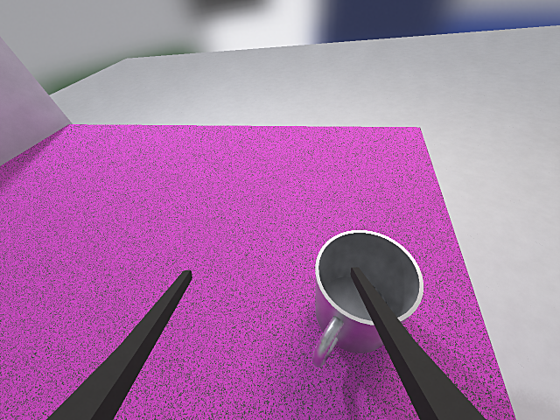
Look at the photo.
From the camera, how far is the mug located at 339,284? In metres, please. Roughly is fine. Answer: I'd say 0.30 metres.
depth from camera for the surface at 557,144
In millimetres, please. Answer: Maybe 1474 millimetres.
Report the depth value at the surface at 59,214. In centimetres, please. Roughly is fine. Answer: Approximately 46 centimetres.
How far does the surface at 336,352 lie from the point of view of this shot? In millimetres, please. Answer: Maybe 251 millimetres.
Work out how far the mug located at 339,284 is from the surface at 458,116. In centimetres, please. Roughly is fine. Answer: Around 221 centimetres.
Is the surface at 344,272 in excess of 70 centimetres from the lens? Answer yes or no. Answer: no
